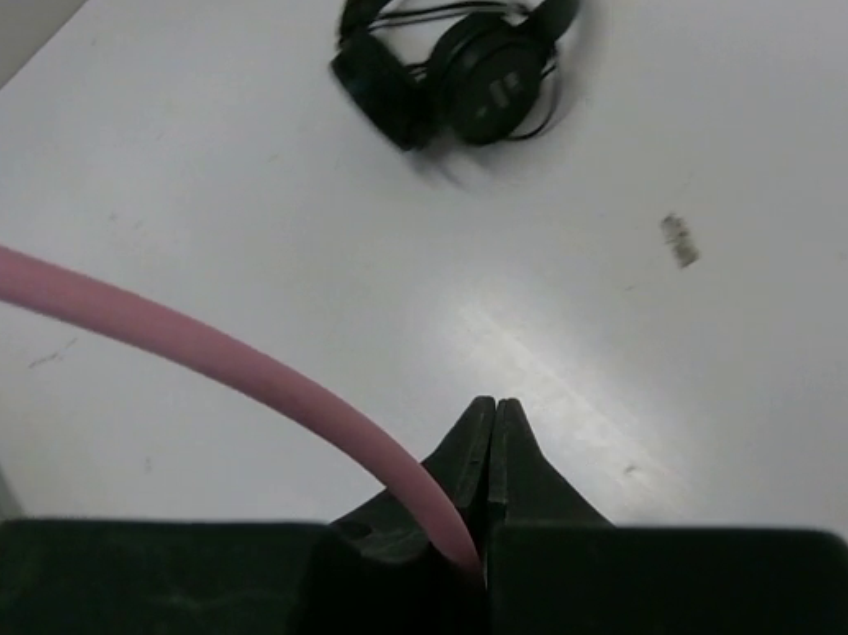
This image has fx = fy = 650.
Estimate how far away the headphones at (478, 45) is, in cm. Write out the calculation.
Actual size ≈ 12.2 cm
Endpoints: (340, 45), (555, 45)
Size in pixels = 555 - 340 = 215 px
Depth = focal length · actual size / size in pixels = 650 · 12.2 / 215 = 36.9 cm
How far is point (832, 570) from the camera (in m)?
0.03
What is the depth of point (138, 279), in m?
0.43
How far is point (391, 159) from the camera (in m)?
0.41
